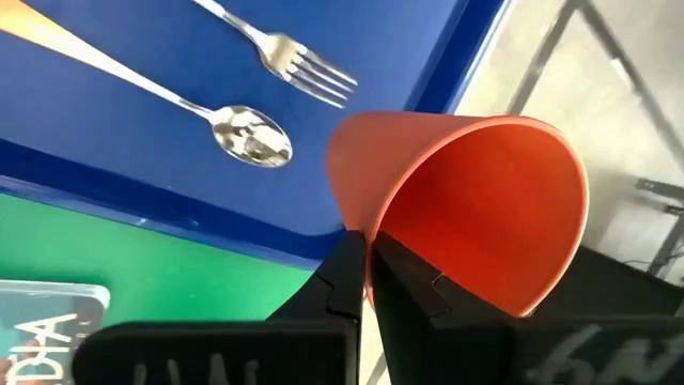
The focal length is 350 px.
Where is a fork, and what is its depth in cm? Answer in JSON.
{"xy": [291, 60], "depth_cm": 24.2}
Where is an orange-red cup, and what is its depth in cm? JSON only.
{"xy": [466, 183], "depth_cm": 16.1}
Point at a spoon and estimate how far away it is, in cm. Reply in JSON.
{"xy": [250, 137], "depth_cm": 24.2}
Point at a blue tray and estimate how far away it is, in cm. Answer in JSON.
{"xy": [110, 154], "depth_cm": 21.1}
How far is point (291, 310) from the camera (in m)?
0.06
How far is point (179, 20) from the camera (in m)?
0.21
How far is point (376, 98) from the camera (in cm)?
28.2
